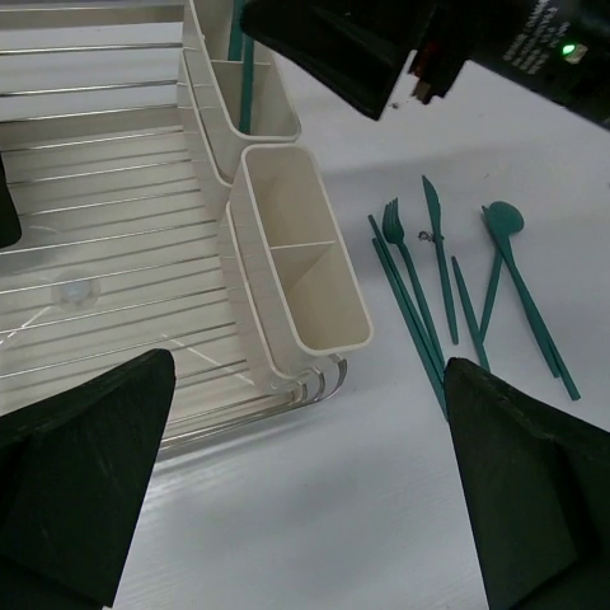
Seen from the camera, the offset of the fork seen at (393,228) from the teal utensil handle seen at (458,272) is 6.6 cm to the left, 4.4 cm up and 0.3 cm back.
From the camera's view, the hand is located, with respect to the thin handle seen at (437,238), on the left.
